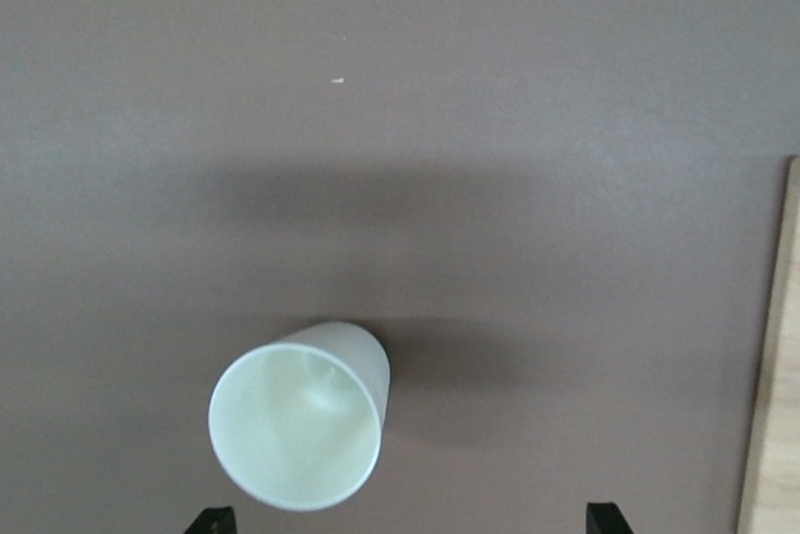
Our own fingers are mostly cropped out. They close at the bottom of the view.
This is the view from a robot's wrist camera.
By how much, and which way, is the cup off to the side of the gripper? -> 6.9 cm left
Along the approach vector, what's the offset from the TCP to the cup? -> approx. 15.4 cm
